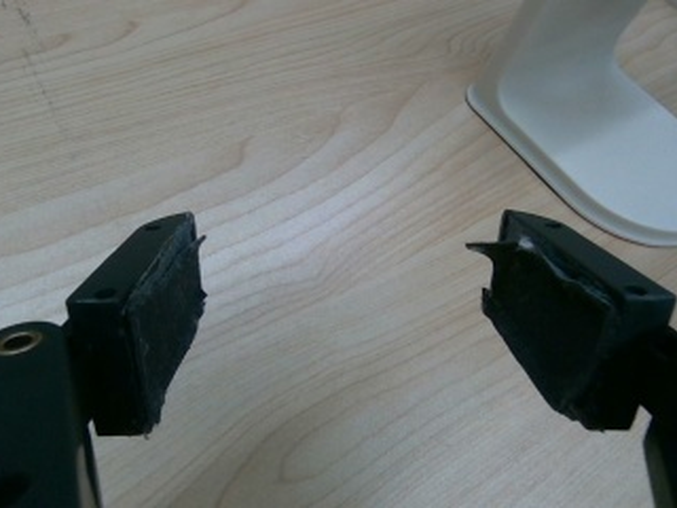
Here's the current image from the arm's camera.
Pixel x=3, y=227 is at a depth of 16.0 cm.
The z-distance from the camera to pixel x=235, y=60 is 23.2 cm.
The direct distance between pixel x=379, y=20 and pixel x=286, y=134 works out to 11.7 cm.
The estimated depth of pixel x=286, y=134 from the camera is 21.3 cm.
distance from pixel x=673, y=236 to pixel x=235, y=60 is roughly 22.8 cm
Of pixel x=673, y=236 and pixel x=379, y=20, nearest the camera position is pixel x=673, y=236.
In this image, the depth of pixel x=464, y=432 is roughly 15.9 cm.
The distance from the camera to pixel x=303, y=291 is 17.3 cm.
